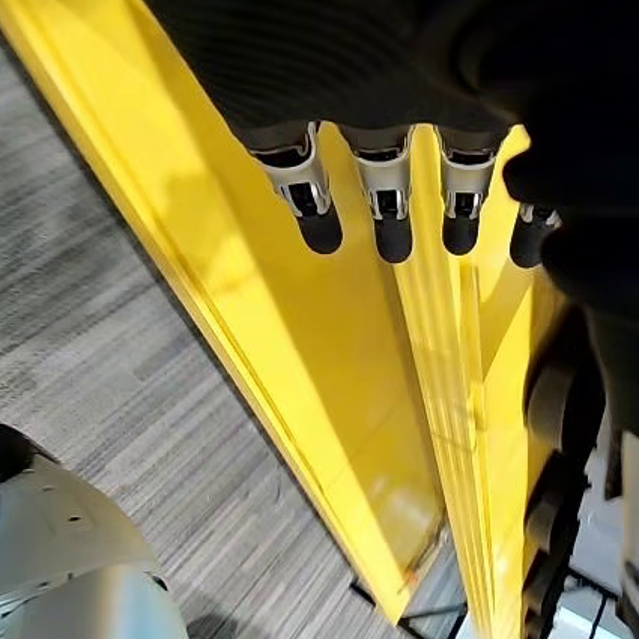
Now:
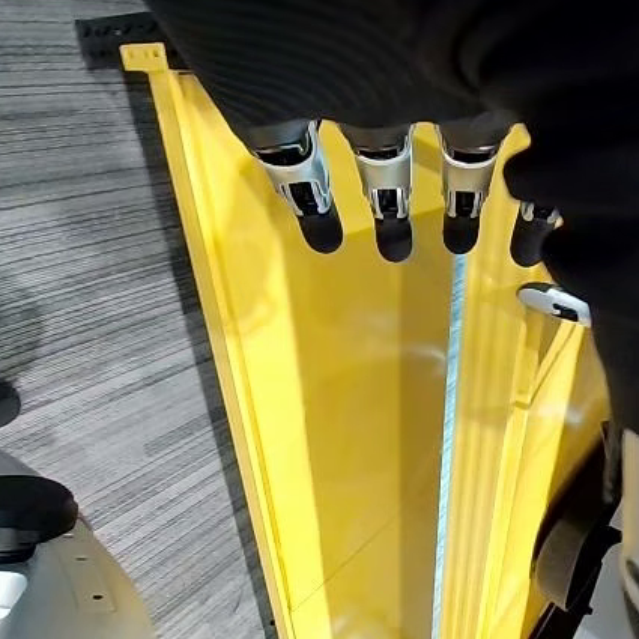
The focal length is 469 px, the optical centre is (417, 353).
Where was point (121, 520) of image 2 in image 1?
[136, 443]
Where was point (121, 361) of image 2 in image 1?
[72, 293]
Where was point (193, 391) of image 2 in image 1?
[163, 310]
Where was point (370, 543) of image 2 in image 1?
[386, 419]
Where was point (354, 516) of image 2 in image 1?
[362, 398]
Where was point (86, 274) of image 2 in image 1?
out of view
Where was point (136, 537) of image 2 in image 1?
[158, 455]
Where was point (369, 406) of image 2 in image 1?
[349, 288]
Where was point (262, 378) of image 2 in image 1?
[217, 278]
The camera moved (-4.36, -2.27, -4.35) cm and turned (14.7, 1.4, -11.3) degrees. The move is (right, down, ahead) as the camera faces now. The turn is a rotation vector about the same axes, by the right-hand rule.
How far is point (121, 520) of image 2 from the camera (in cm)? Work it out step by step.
In image 1: (136, 443)
Lens distortion: small
Without the rotation = (136, 443) rotated by (-14.7, -1.4, 11.3) degrees = (73, 513)
Shift in x = 73 - 121 = -48 px
Pixels from centre = 73 - 417 = -344 px
Depth = (focal length * move right - pixels from centre * move ahead) / shift = (469 * (-4.36) - (-344) * (-4.35)) / (-48) = (-2044.84 - 1496.4) / (-48) = -3541.24 / (-48) = 73.8 cm
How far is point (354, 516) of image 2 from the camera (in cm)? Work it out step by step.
In image 1: (362, 398)
Lens distortion: small
Without the rotation = (362, 398) rotated by (-14.7, -1.4, 11.3) degrees = (326, 511)
Shift in x = 326 - 354 = -28 px
Pixels from centre = 326 - 417 = -91 px
Depth = (focal length * move right - pixels from centre * move ahead) / shift = (469 * (-4.36) - (-91) * (-4.35)) / (-28) = (-2044.84 - 395.85) / (-28) = -2440.69 / (-28) = 87.2 cm
